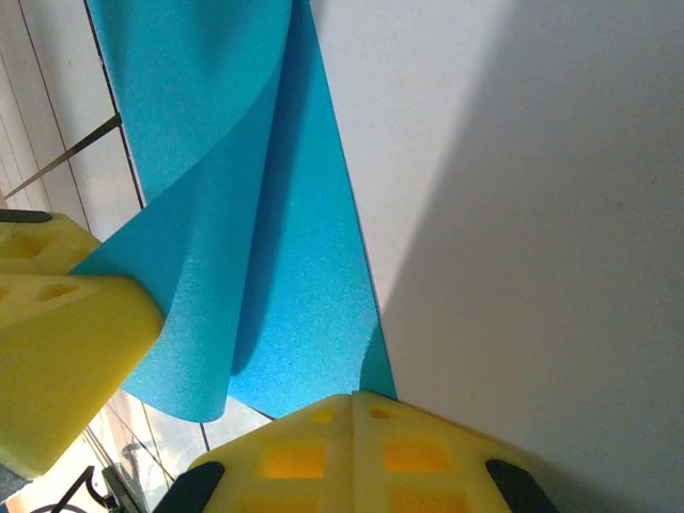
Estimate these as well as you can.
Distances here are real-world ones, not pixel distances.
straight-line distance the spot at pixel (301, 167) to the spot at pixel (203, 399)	72 millimetres
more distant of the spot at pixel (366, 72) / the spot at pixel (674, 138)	the spot at pixel (366, 72)
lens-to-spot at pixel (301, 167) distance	85 millimetres
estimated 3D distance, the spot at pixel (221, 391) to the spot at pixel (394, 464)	63 millimetres
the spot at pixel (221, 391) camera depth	119 millimetres
